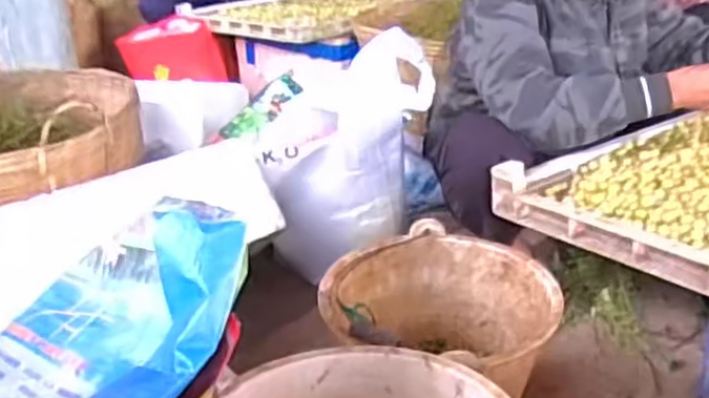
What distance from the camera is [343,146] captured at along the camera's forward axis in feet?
3.96

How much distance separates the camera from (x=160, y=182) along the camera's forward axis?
107.4 cm

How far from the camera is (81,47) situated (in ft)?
6.86

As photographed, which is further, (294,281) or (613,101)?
(294,281)

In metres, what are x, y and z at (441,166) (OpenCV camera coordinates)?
(0.130, -0.048, 1.057)

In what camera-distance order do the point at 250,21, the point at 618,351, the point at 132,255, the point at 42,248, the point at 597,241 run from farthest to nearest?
the point at 250,21 > the point at 618,351 > the point at 42,248 > the point at 597,241 > the point at 132,255

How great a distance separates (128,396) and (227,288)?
0.13m

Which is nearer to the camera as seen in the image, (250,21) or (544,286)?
(544,286)

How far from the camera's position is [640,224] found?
2.756 ft

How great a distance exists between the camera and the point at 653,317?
1.18 metres

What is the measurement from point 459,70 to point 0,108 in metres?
0.81

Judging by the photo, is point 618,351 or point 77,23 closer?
point 618,351

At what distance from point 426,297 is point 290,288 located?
1.112 ft

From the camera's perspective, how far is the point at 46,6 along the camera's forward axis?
1.53 metres

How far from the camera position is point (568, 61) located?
111.0 centimetres

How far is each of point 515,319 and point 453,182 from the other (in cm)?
22.3

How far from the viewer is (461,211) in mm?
1085

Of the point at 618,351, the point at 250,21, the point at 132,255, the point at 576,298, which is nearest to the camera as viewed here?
the point at 132,255

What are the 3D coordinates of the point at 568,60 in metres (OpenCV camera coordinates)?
(0.336, -0.217, 1.112)

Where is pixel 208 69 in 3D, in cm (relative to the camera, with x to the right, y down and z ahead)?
(-42.8, -37.9, 212.6)

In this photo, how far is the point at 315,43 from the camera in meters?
1.97

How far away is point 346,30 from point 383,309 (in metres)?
1.08

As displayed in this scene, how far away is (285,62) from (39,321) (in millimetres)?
1401
